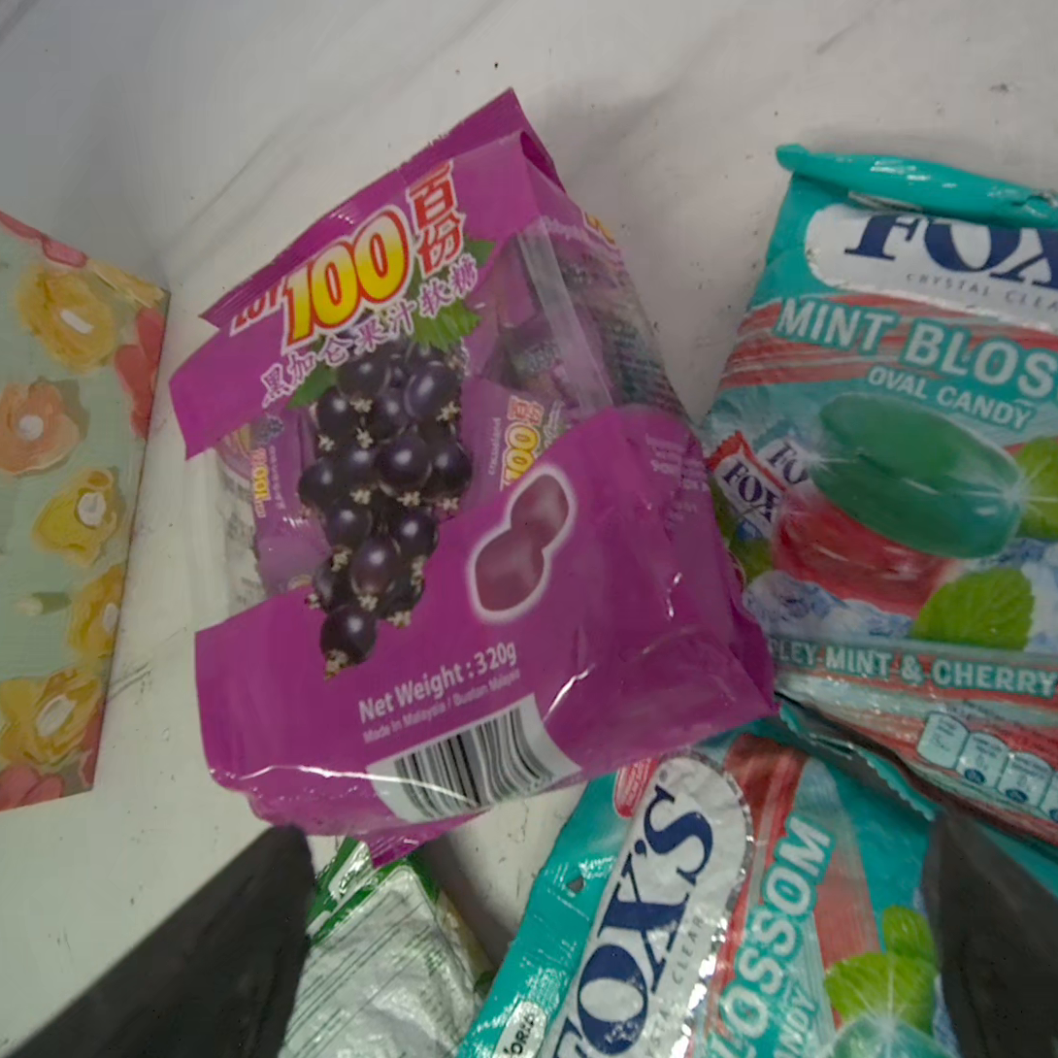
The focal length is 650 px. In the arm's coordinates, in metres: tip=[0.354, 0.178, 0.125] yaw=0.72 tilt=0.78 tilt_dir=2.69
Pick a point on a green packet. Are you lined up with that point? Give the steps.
Green packet: at (395, 974)
Where the gripper would land if it went straight down: (719, 774)
Error right in the picture ≈ -0.098 m
Error up in the picture ≈ -0.057 m
Picture right, in the arm's axes = (cos(yaw), sin(yaw)) = (cos(0.72), sin(0.72)) = (0.752, 0.659)
Picture up, in the arm's axes = (-sin(yaw), cos(yaw)) = (-0.659, 0.752)
Move = error right · picture right + error up · picture up = -0.098 · (0.752, 0.659) + (-0.057) · (-0.659, 0.752) = (-0.036, -0.107) m
New position = tip + move = (0.354, 0.178) + (-0.036, -0.107) = (0.318, 0.071) m
Distance to move = √((-0.036)² + (-0.107)²) = 0.113 m
Lined up (within 0.02 m)? 0.113 ≥ 0.02, so no
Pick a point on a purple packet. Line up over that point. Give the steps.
Purple packet: at (479, 622)
Where the gripper would land if it went straight down: (719, 774)
Error right in the picture ≈ -0.050 m
Error up in the picture ≈ 0.034 m
Picture right, in the arm's axes = (cos(yaw), sin(yaw)) = (cos(0.72), sin(0.72)) = (0.752, 0.659)
Picture up, in the arm's axes = (-sin(yaw), cos(yaw)) = (-0.659, 0.752)
Move = error right · picture right + error up · picture up = -0.050 · (0.752, 0.659) + 0.034 · (-0.659, 0.752) = (-0.060, -0.007) m
New position = tip + move = (0.354, 0.178) + (-0.060, -0.007) = (0.294, 0.171) m
Distance to move = √((-0.060)² + (-0.007)²) = 0.060 m
Lined up before the move (within 0.02 m)? 0.060 ≥ 0.02, so no
